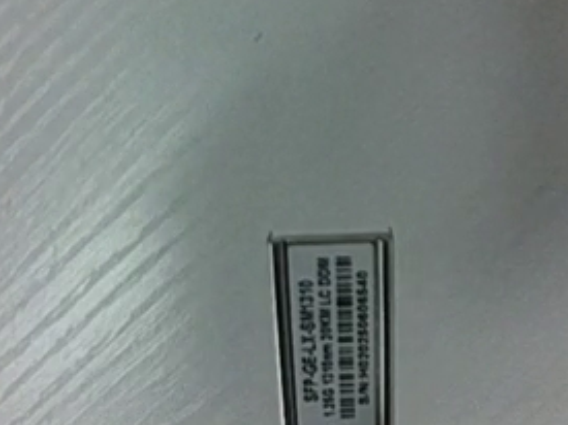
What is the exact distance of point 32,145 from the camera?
4.43 inches

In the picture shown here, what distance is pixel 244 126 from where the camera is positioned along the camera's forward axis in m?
0.111

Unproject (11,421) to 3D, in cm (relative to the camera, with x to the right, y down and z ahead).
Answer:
(-5.3, 4.0, 12.7)

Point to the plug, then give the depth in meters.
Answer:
[333,351], 0.078 meters

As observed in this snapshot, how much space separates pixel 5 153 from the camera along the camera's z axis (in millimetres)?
113

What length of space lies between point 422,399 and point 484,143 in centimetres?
4.7

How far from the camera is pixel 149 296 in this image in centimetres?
11.9

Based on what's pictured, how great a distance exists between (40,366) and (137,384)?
1.8 centimetres

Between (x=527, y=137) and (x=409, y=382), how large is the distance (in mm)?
48

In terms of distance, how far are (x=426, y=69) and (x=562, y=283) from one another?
0.147 ft

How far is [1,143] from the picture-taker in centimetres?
11.3

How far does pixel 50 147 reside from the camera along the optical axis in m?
0.113

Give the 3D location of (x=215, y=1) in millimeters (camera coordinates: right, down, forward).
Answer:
(-11, -32, 106)

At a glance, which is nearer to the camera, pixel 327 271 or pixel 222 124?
pixel 327 271

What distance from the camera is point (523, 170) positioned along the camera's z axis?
0.367 ft

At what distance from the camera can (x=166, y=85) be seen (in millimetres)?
110

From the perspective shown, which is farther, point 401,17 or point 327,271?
point 401,17

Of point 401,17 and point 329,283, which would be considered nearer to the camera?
point 329,283
